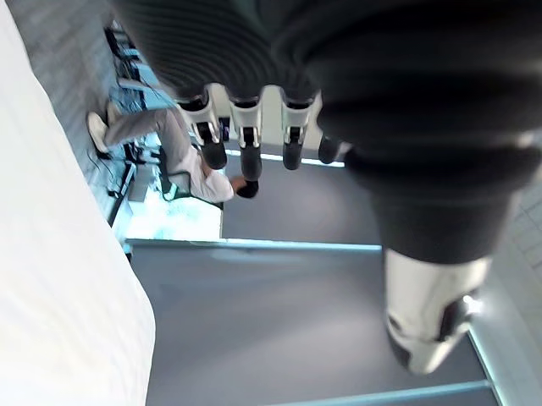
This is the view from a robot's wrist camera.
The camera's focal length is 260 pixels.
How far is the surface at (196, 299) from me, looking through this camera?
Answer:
About 1.54 metres.
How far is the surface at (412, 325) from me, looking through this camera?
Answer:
About 0.08 metres.
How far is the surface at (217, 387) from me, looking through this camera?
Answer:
About 1.30 metres.
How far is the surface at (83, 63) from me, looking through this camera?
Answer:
About 1.39 metres.
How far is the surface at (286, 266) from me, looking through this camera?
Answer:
About 1.77 metres.
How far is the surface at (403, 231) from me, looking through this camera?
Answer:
About 0.07 metres.
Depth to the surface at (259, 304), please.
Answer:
About 1.58 metres.
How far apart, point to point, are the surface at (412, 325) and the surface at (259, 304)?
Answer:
About 1.60 metres.
